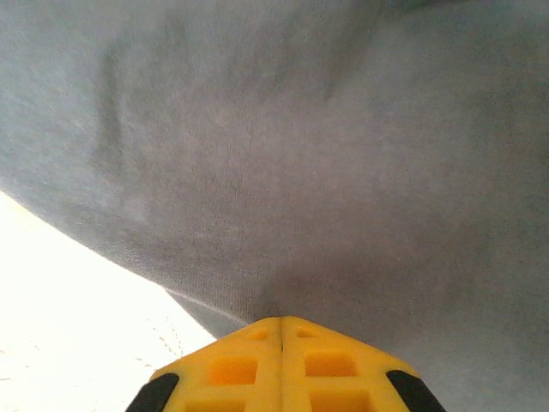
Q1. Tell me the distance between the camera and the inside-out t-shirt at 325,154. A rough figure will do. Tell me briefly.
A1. Roughly 12 centimetres.

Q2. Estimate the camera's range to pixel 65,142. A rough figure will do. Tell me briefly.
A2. 12 centimetres from the camera.

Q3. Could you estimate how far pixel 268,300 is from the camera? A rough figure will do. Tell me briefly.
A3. 12 centimetres or so.

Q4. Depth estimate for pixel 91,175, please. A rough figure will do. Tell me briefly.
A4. 12 centimetres, roughly.

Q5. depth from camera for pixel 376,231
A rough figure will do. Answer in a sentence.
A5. I'd estimate 12 centimetres.

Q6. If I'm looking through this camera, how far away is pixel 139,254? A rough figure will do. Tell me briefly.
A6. Close to 12 centimetres.

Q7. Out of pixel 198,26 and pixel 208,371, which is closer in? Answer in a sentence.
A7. It's pixel 208,371.

